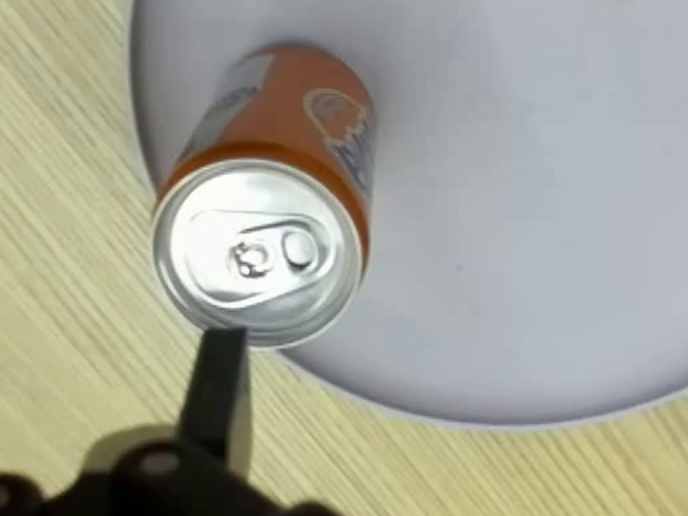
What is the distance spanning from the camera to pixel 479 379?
378 millimetres

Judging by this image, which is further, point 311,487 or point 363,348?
point 311,487

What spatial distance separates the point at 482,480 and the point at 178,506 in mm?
321

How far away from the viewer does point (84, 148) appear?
0.346m

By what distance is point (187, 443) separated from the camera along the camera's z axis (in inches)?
4.61

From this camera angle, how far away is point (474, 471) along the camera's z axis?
1.333ft

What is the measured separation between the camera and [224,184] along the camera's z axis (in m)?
0.238

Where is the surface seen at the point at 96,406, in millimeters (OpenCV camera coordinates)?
(-101, 60, 395)

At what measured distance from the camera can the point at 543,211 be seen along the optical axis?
0.350 m

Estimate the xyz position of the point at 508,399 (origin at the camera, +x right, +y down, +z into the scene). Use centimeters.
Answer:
(6.4, 5.5, 37.9)

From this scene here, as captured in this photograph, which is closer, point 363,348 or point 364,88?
point 364,88

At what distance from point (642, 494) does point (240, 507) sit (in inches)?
13.49

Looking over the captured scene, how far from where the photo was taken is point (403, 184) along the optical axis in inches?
13.60

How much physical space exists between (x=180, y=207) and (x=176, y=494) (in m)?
0.143

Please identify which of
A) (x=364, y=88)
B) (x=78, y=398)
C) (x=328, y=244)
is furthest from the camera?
(x=78, y=398)

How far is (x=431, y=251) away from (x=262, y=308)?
11.9 cm

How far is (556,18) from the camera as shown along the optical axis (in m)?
0.319

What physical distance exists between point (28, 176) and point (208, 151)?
137 mm

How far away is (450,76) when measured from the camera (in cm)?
32.8

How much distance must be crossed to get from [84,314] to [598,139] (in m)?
0.202

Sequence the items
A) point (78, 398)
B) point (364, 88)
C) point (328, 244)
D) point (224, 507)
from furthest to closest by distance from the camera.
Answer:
point (78, 398) > point (364, 88) > point (328, 244) > point (224, 507)

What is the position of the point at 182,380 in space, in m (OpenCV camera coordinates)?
(-0.065, 0.049, 0.388)

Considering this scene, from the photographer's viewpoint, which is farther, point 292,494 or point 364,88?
point 292,494
